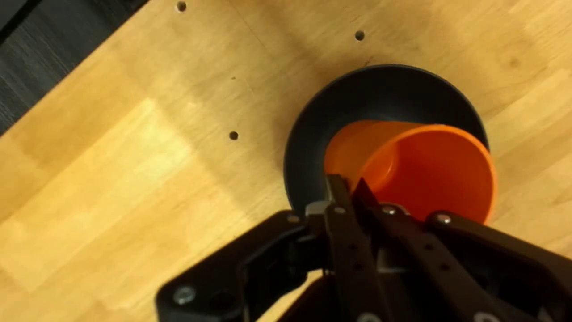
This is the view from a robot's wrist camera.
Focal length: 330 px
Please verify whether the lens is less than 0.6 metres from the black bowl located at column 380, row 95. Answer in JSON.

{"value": true}

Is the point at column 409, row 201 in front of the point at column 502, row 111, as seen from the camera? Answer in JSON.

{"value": true}

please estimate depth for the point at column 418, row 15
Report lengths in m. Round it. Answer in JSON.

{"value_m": 0.32}

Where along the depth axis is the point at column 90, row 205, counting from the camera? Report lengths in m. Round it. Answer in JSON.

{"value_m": 0.37}

